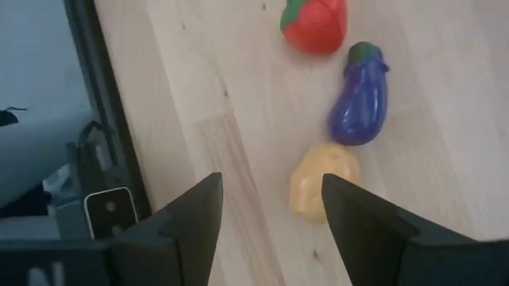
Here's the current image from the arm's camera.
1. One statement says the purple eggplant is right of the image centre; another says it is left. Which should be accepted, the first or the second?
the first
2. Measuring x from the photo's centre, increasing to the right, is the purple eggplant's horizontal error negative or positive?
positive
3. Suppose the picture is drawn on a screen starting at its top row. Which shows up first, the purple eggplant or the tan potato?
the purple eggplant
